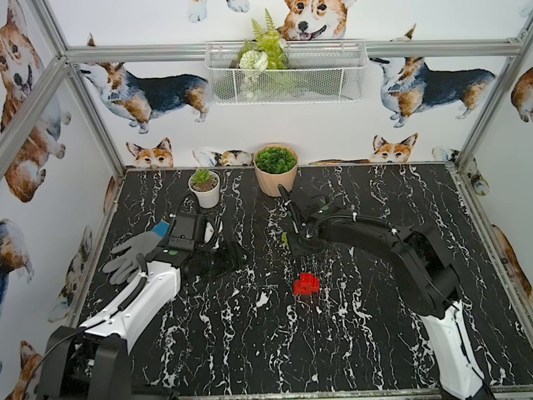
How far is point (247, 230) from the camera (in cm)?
107.5
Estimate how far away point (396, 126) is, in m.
1.180
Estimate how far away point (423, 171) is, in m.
1.239
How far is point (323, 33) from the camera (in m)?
0.944
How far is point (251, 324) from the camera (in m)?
0.900
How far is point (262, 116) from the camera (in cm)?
114.9
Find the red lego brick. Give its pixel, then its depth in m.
(308, 284), 0.912 m
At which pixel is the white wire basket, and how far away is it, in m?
(240, 72), 0.860 m
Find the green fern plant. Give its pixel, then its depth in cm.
(266, 50), 84.4 cm
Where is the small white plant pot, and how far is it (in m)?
(206, 183), 1.093 m
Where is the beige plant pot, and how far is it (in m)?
(275, 164), 1.092 m
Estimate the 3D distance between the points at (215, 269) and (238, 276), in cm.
22.3
